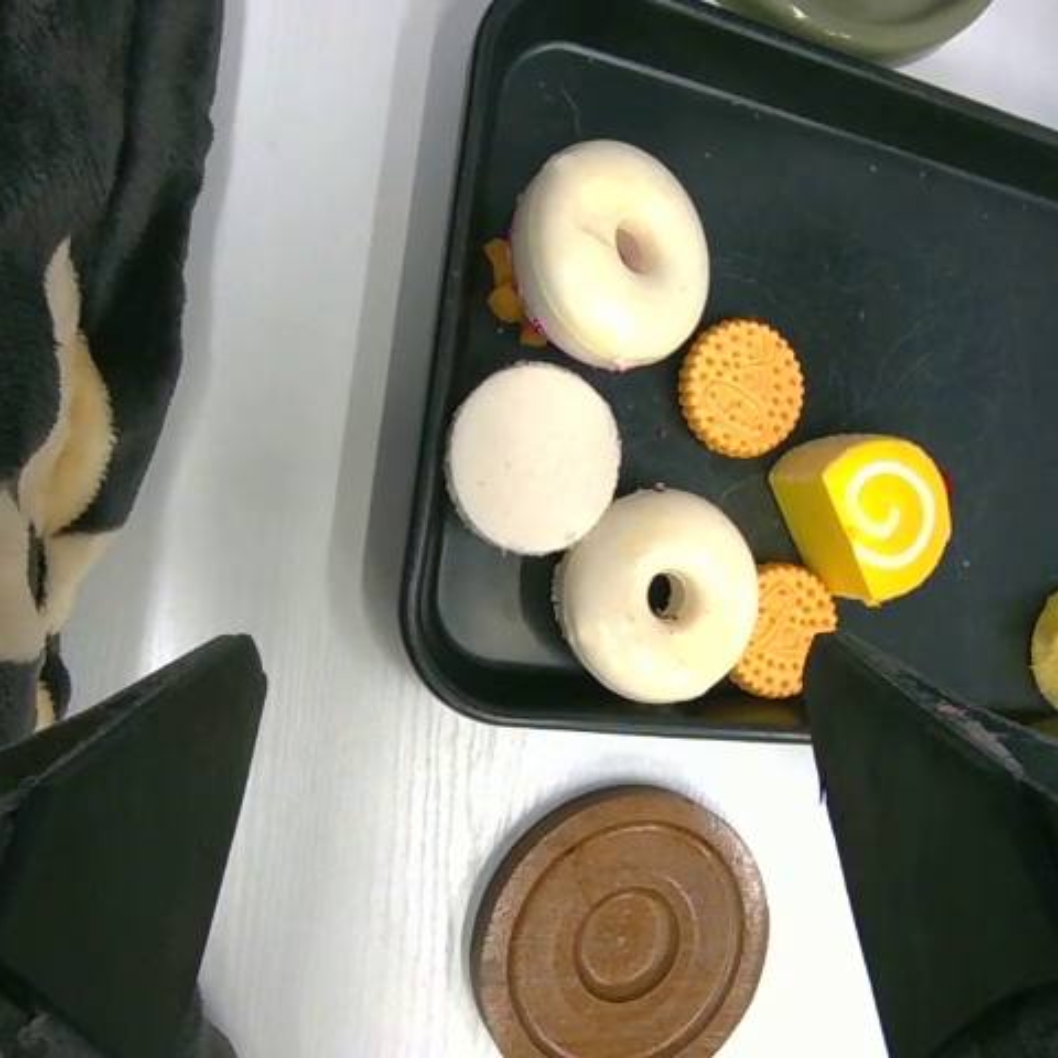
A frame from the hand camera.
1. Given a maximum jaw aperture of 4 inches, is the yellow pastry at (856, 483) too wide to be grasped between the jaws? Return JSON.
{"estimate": false}
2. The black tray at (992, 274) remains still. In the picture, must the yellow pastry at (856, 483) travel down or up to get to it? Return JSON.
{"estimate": "up"}
